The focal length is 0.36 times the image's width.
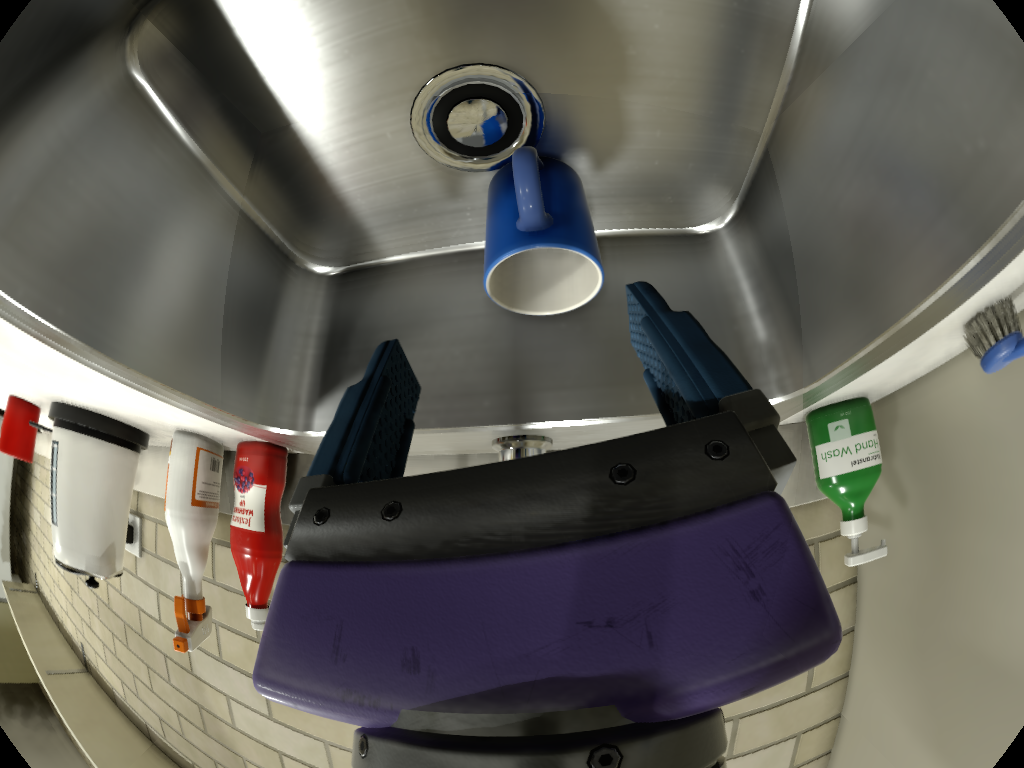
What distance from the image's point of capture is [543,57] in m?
0.160

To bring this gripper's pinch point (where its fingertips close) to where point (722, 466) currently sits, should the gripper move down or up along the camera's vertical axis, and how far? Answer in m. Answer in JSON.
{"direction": "down", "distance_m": 0.033}

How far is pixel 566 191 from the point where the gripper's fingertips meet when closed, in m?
0.133

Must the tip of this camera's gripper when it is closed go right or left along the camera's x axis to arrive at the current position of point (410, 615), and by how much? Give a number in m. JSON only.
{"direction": "left", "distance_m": 0.017}

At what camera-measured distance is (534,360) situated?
294mm

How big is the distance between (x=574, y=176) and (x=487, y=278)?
104 mm

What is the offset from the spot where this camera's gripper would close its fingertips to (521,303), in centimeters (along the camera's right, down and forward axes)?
(0.5, -4.1, 11.7)

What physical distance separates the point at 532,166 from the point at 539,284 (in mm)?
110

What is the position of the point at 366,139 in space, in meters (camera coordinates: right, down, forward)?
(-0.103, -0.173, 0.209)

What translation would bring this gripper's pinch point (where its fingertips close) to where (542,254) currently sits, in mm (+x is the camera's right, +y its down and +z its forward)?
(23, -86, 135)

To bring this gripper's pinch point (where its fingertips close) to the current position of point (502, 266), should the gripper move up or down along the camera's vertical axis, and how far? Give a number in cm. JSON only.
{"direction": "up", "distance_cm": 6.9}

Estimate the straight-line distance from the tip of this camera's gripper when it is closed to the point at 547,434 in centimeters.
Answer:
16.5

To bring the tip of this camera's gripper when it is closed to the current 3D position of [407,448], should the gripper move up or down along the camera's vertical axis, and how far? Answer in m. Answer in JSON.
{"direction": "down", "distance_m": 0.042}

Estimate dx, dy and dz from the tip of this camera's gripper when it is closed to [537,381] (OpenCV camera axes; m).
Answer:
(0.018, 0.017, 0.136)

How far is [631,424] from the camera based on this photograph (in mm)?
282

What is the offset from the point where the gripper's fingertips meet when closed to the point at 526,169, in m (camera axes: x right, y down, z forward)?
(0.006, -0.097, 0.025)

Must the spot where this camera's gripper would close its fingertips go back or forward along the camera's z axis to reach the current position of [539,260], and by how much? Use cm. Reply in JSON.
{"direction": "forward", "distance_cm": 13.3}

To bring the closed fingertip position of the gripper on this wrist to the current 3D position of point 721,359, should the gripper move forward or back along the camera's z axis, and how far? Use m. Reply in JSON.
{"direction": "back", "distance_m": 0.063}

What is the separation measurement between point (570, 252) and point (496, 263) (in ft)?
0.289

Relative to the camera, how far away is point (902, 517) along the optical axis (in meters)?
0.217
